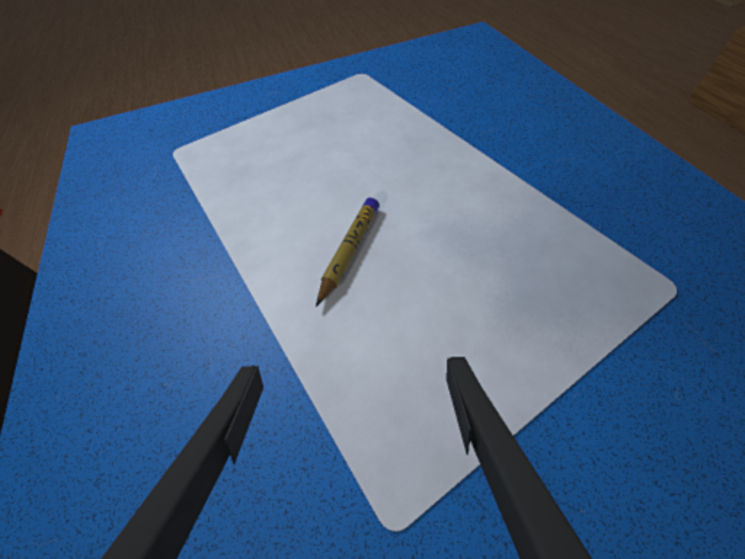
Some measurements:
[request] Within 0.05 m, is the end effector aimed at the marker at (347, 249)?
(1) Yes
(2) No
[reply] (1)
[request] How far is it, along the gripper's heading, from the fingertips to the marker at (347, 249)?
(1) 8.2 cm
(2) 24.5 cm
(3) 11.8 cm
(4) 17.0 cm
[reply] (4)
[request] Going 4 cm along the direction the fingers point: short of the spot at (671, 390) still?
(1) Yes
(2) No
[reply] (1)
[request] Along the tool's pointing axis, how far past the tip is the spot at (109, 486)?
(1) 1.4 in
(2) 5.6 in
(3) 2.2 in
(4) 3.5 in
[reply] (1)
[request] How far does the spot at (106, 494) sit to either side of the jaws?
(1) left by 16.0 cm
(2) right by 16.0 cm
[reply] (1)
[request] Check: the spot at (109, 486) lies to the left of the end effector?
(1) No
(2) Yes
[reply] (2)
